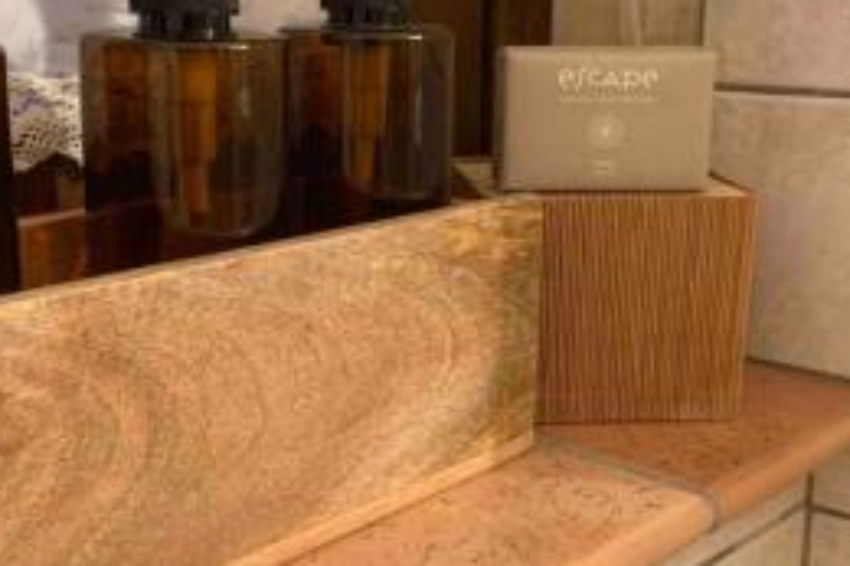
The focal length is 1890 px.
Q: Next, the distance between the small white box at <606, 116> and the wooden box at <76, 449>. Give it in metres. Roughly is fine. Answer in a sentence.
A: In the real scene, the small white box at <606, 116> and the wooden box at <76, 449> are separated by 0.29 metres, point to point.
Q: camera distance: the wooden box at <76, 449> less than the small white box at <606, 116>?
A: yes
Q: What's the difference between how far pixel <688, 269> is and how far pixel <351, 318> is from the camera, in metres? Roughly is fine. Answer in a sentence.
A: The distance from the camera to pixel <688, 269> minus the distance to pixel <351, 318> comes out to 0.13 metres.
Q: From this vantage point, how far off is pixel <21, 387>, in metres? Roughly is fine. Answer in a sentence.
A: The estimated depth of pixel <21, 387> from the camera is 0.57 metres.
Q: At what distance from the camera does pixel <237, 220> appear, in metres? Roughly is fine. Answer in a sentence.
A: Pixel <237, 220> sits 0.68 metres from the camera.
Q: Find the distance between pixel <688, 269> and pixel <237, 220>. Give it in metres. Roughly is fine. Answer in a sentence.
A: The distance of pixel <688, 269> from pixel <237, 220> is about 0.21 metres.
